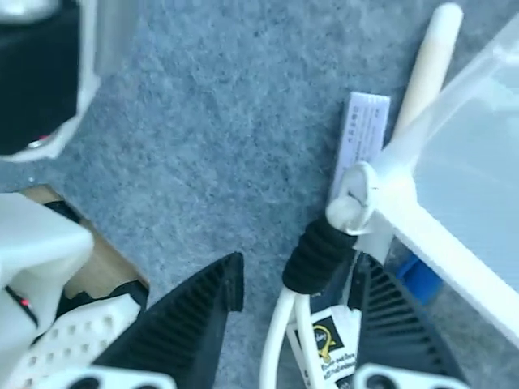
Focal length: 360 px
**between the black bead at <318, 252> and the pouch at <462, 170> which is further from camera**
The pouch.

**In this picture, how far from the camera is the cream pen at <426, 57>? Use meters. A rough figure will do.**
The cream pen at <426, 57> sits about 0.14 meters away.

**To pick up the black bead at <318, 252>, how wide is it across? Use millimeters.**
About 16 millimeters, judging by the image.

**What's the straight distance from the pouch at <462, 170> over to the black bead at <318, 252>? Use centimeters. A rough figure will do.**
The distance is about 7 centimeters.

